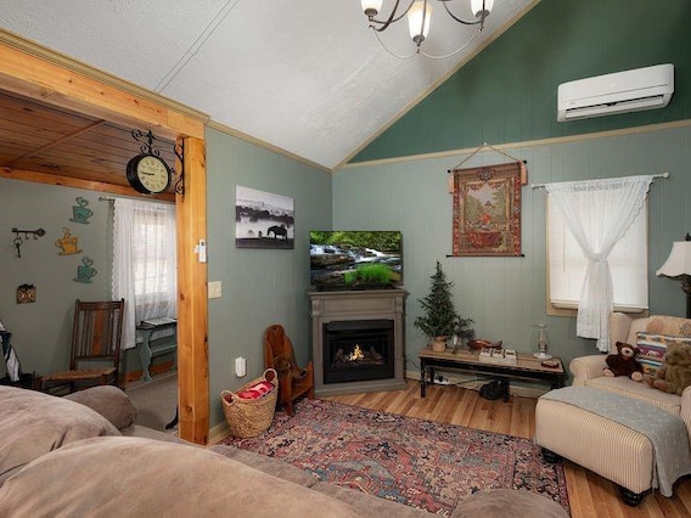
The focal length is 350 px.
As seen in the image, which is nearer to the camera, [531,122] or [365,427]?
[365,427]

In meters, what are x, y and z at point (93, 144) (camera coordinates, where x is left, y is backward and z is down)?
(2.06, -2.90, -0.94)

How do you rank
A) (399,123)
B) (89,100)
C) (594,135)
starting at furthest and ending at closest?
(399,123)
(594,135)
(89,100)

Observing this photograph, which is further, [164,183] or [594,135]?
[594,135]

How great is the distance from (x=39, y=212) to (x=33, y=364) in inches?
60.9

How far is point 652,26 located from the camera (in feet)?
9.58

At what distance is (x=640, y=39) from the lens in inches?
116

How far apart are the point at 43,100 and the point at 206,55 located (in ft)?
3.00

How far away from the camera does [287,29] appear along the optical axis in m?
2.39

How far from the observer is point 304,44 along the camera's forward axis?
256 cm

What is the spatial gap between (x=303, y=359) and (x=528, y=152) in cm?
320

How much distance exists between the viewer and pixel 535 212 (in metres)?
3.37

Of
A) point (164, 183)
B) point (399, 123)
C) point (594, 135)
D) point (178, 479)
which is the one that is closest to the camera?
point (178, 479)

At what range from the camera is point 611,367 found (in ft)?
8.61

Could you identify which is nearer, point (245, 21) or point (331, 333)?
point (245, 21)

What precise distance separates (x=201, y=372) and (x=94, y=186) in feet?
9.19

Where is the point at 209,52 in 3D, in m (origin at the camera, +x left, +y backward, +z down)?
(0.86, -2.23, -1.31)

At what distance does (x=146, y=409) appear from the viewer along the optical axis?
3468 millimetres

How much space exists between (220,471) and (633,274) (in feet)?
12.1

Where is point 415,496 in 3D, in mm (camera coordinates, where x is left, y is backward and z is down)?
(-409, -1999, 1383)

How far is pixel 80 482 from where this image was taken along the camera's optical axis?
2.07ft

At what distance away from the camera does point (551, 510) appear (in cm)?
90

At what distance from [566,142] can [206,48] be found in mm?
3157
